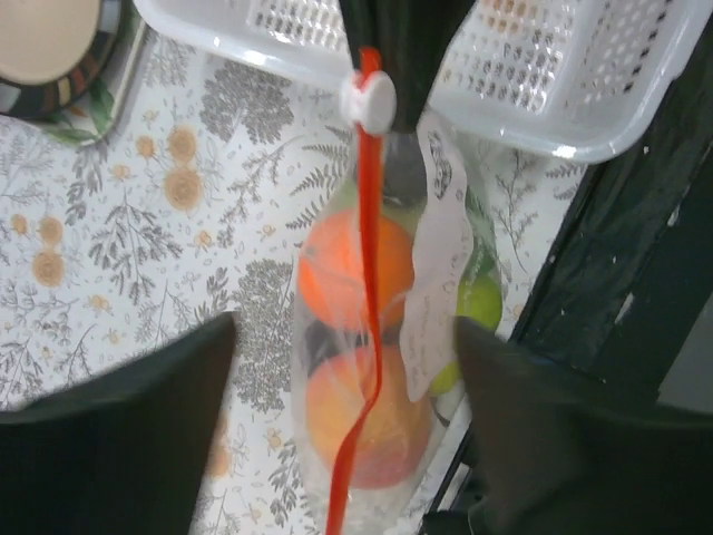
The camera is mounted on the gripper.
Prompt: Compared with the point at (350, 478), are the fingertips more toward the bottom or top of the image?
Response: The fingertips are nearer the top of the image than the point at (350, 478).

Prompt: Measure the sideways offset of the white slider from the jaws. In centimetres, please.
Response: 0.6 cm to the right or so.

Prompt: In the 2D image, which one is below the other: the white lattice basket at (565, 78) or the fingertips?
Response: The fingertips appear below the white lattice basket at (565, 78) in the 2D image.

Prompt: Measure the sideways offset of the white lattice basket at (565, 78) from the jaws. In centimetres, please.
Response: 17.5 cm to the right or so.

